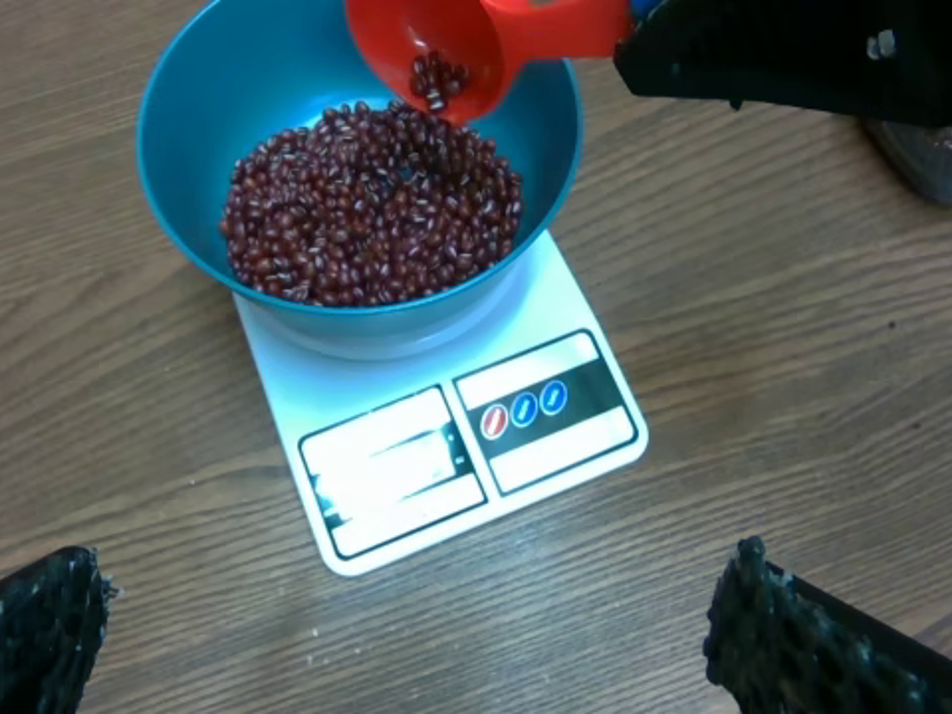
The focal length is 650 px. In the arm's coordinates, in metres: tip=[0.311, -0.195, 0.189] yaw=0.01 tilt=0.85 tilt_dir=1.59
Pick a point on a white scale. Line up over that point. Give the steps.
White scale: at (449, 433)
Spot straight below the gripper: (421, 610)
Gap right in the image ≈ 0.012 m
Gap up in the image ≈ 0.072 m
Image right, in the arm's axes = (cos(yaw), sin(yaw)) = (cos(0.01), sin(0.01)) = (1.000, 0.010)
Image up, in the arm's axes = (-sin(yaw), cos(yaw)) = (-0.010, 1.000)
Move = gap right × image right + gap up × image up = 0.012 × (1.000, 0.010) + 0.072 × (-0.010, 1.000) = (0.011, 0.072) m
New position = tip + move = (0.311, -0.195) + (0.011, 0.072) = (0.322, -0.123) m
Distance to move = √(0.011² + 0.072²) = 0.073 m
Lined up to begin with (within 0.02 m)? 0.073 ≥ 0.02, so no
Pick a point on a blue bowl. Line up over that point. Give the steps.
Blue bowl: at (260, 66)
Spot straight below the gripper: (421, 610)
Gap right in the image ≈ -0.073 m
Gap up in the image ≈ 0.226 m
Image right, in the arm's axes = (cos(yaw), sin(yaw)) = (cos(0.01), sin(0.01)) = (1.000, 0.010)
Image up, in the arm's axes = (-sin(yaw), cos(yaw)) = (-0.010, 1.000)
Move = gap right × image right + gap up × image up = -0.073 × (1.000, 0.010) + 0.226 × (-0.010, 1.000) = (-0.075, 0.225) m
New position = tip + move = (0.311, -0.195) + (-0.075, 0.225) = (0.236, 0.030) m
Distance to move = √((-0.075)² + 0.225²) = 0.237 m
Lined up to begin with (within 0.02 m)? 0.237 ≥ 0.02, so no
